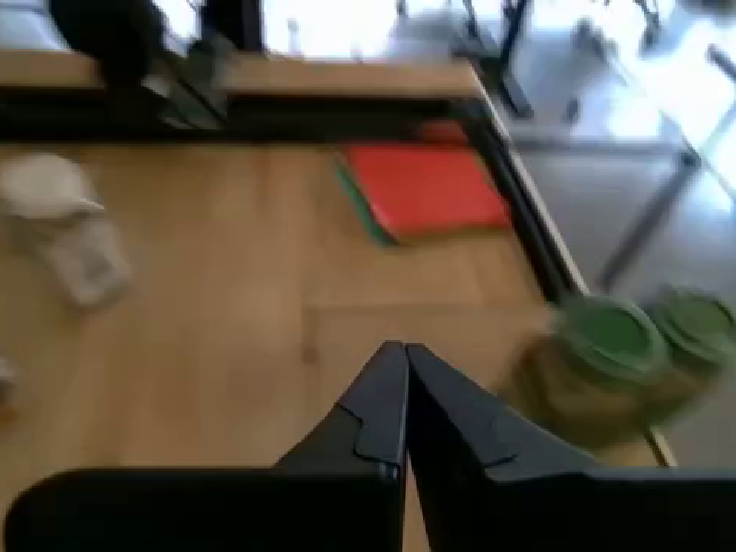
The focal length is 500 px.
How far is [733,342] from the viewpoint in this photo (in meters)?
0.213

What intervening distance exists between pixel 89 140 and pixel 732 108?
2.870 metres

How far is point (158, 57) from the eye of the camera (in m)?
0.460

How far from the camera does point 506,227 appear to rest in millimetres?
469

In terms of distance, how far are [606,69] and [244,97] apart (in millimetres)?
2590

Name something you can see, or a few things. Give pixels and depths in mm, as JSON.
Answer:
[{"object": "green jars", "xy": [634, 361], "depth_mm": 203}]

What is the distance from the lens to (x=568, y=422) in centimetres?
23.3

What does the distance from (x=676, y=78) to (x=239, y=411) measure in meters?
2.965

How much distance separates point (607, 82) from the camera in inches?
97.60

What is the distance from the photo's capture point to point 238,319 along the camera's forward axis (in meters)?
0.373

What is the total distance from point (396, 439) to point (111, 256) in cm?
34.5

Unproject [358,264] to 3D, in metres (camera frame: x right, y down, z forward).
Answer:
(-0.009, -0.009, 0.421)

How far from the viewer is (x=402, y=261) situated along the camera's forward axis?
1.409ft

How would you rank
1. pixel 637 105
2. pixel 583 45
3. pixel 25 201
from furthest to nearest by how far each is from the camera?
1. pixel 583 45
2. pixel 637 105
3. pixel 25 201

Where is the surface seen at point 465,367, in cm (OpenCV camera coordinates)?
(6.1, 5.8, 31.5)

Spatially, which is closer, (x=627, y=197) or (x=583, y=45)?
(x=627, y=197)

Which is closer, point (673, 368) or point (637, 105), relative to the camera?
point (673, 368)

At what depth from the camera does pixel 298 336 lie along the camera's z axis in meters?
0.370
